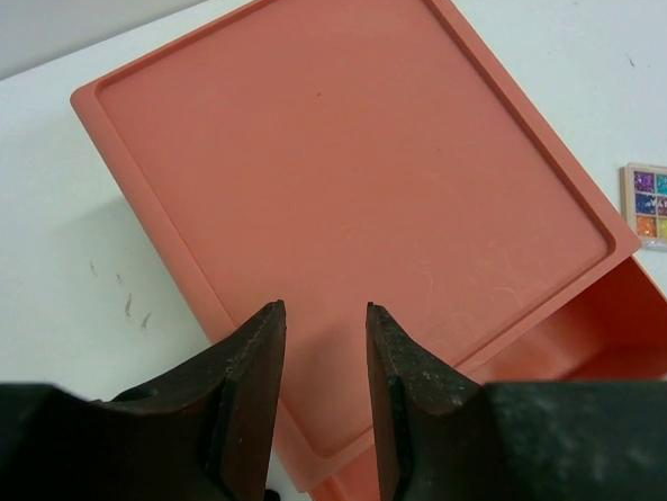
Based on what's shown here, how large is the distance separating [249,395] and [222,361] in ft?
0.037

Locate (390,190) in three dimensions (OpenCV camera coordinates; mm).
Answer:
(26, -27, 199)

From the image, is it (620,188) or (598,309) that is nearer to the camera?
(598,309)

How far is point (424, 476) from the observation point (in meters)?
0.059

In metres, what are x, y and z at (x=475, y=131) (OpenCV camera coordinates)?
(0.067, -0.057, 0.208)

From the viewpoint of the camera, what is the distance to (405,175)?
0.660 feet

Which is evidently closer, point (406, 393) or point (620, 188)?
point (406, 393)

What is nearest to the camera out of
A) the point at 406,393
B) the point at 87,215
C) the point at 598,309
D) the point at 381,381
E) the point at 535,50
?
the point at 406,393

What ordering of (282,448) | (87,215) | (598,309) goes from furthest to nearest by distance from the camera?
(87,215), (598,309), (282,448)

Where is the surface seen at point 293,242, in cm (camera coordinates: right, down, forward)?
(-1.7, -0.3, 19.2)

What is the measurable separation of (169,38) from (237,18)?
19.9cm

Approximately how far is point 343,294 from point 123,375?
21.4cm

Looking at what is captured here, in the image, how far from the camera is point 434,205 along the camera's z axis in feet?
0.653

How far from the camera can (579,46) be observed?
392 mm

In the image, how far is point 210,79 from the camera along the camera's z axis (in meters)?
0.208

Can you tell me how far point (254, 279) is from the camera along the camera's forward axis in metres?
0.187

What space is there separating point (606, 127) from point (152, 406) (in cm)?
42.7

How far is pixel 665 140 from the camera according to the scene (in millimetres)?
373

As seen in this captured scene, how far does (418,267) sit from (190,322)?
202 mm

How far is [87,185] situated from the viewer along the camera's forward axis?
0.348 meters

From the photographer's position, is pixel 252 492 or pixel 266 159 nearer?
pixel 252 492

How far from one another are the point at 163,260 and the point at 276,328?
0.252 feet

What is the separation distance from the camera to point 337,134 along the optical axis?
0.204m
